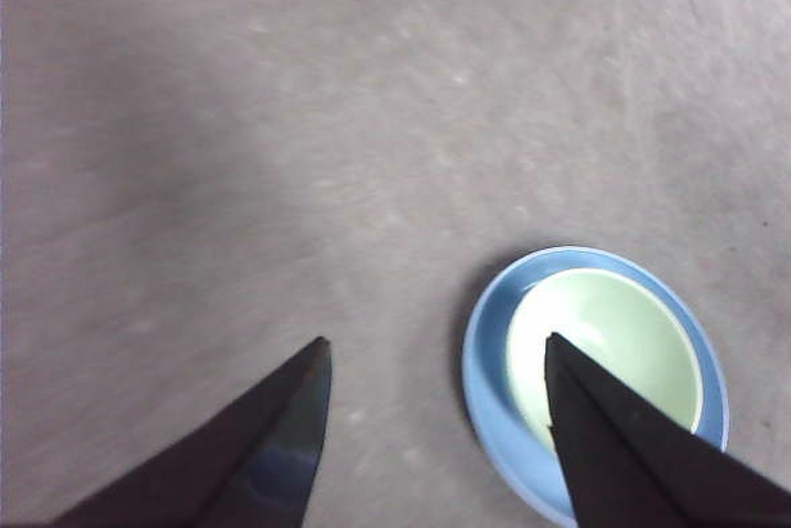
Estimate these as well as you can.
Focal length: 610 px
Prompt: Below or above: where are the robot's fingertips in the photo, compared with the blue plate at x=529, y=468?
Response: above

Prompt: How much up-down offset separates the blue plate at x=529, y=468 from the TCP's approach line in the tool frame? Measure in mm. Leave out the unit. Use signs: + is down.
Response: 238

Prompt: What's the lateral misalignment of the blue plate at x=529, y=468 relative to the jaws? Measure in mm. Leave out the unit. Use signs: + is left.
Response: -59

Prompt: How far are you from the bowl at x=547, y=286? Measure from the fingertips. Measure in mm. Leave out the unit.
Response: 306

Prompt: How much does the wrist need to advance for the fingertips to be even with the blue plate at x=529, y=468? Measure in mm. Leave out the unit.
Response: 219

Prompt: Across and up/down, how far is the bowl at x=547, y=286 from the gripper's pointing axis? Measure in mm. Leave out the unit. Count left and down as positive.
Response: [-73, 128]

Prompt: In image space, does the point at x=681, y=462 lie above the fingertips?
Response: no

